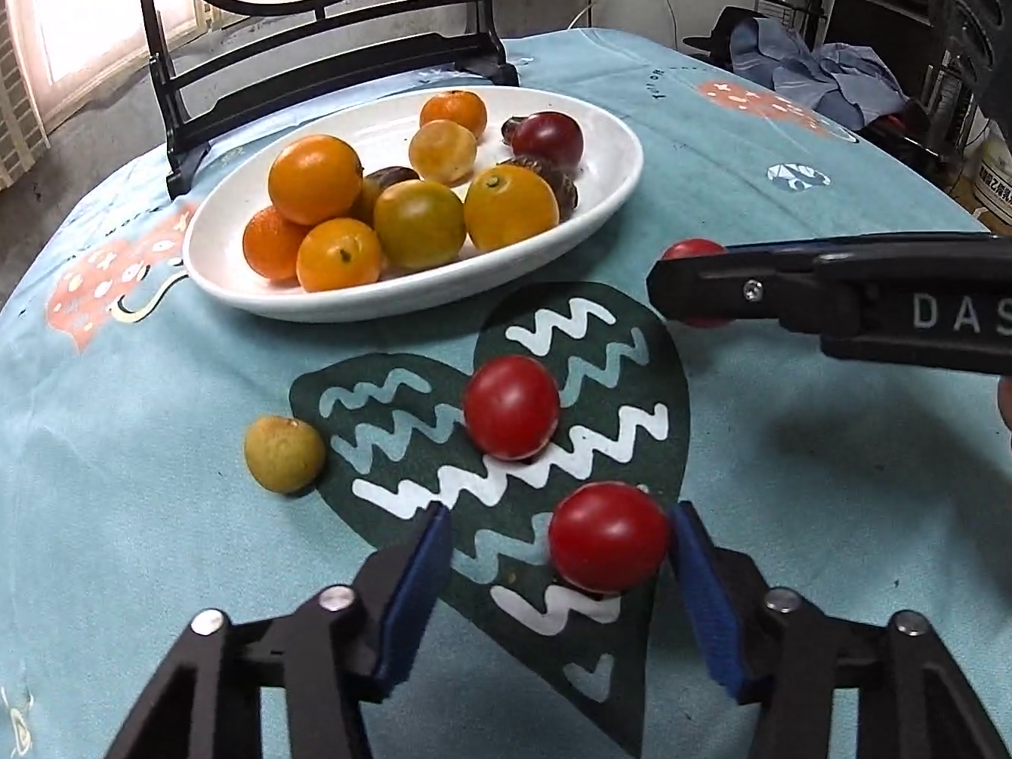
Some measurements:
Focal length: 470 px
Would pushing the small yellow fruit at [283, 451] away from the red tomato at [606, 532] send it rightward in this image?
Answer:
No.
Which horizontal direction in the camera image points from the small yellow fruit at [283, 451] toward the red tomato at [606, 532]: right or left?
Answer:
Right.
